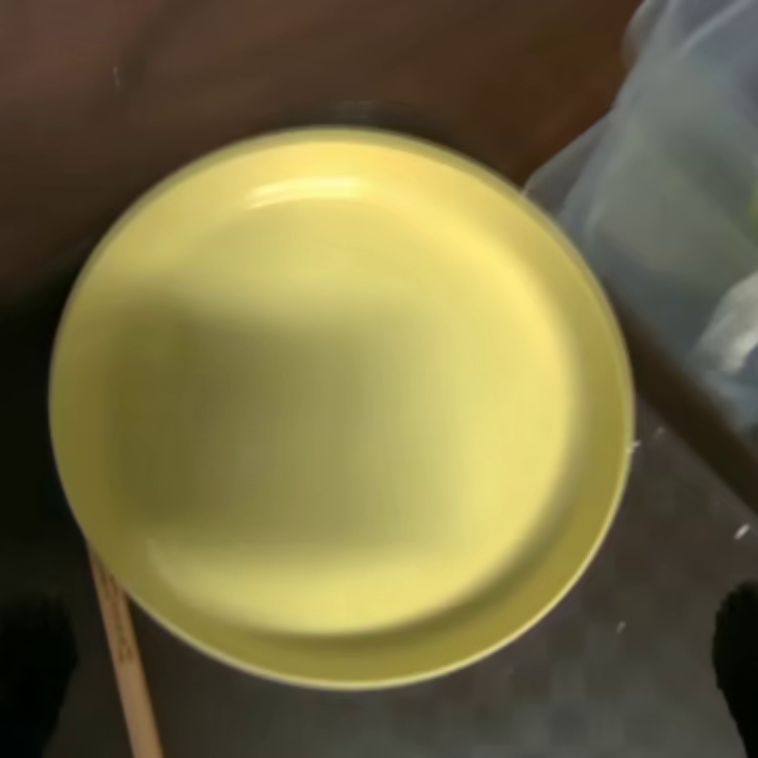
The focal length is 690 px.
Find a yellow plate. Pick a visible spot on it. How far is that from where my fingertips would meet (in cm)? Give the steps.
Where the fingertips would meet: at (377, 622), depth ≈ 9.5 cm
Yellow plate: at (344, 386), depth ≈ 23.3 cm
Forward = object depth − fingertip depth = 23.3 − 9.5 = 13.8 cm
Right of the fingertips ≈ -1.3 cm
Down from the fingertips ≈ -3.2 cm
Distance = √(forward² + right² + down²) = √(13.8² + (-1.3)² + (-3.2)²) = 14.2 cm
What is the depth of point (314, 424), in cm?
22.8
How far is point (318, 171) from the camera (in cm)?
25.2
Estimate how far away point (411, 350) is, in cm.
24.1
